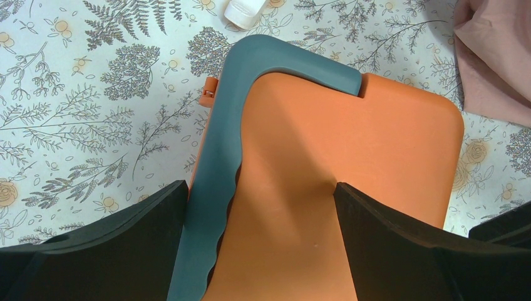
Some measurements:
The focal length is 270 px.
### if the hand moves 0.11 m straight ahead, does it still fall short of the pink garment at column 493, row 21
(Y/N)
Y

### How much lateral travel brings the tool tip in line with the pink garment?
0.232 m to the right

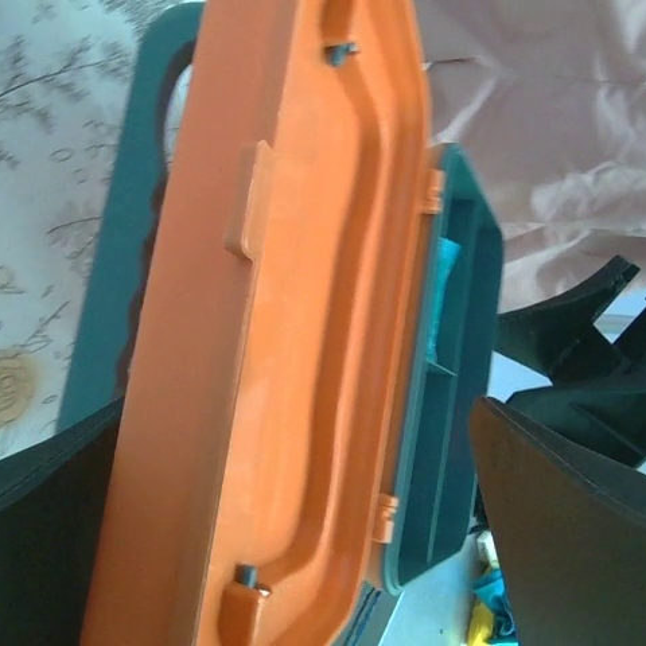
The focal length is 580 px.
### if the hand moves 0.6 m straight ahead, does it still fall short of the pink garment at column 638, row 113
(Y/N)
N

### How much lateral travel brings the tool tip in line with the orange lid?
0.014 m to the left

